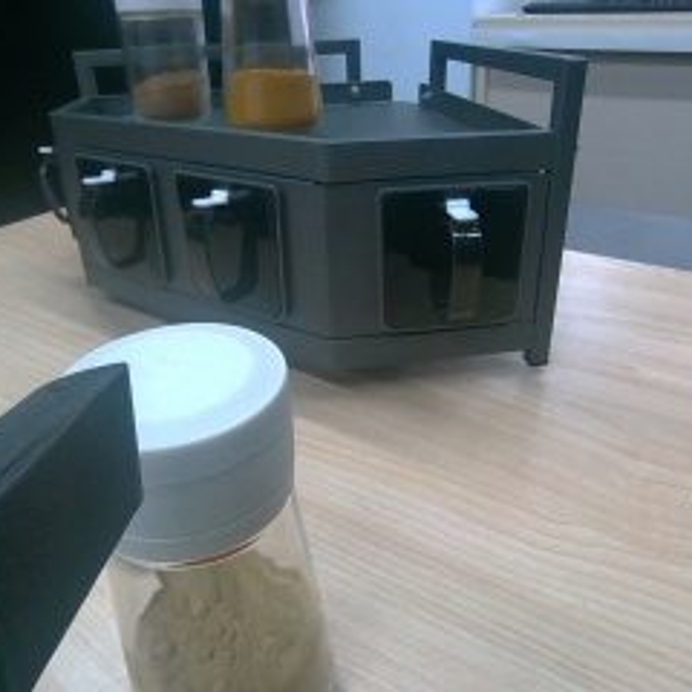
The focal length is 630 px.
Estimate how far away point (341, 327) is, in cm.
36.8
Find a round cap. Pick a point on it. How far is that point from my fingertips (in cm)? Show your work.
Where the fingertips would meet: at (411, 383), depth ≈ 11.2 cm
Round cap: at (209, 367), depth ≈ 15.9 cm
Forward = object depth - fingertip depth = 15.9 - 11.2 = 4.7 cm
Right of the fingertips ≈ -4.7 cm
Down from the fingertips ≈ -0.1 cm
Total distance = √(forward² + right² + down²) = √(4.7² + (-4.7)² + (-0.1)²) = 6.6 cm
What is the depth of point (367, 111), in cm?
55.6
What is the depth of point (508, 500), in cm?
30.7
